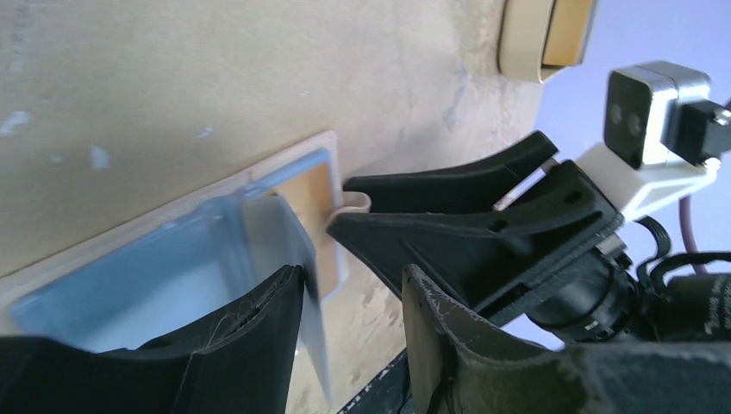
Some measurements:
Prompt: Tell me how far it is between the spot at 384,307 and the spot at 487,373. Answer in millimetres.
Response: Roughly 287 millimetres in a straight line.

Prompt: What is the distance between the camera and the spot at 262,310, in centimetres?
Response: I'd estimate 9.3 centimetres.

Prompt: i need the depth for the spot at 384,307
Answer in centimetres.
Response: It's 32.5 centimetres away.

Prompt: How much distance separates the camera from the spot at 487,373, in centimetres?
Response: The camera is 4.6 centimetres from the spot at 487,373.

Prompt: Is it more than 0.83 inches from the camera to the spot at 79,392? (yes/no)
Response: Yes

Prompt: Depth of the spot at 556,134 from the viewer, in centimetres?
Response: Approximately 62.4 centimetres.

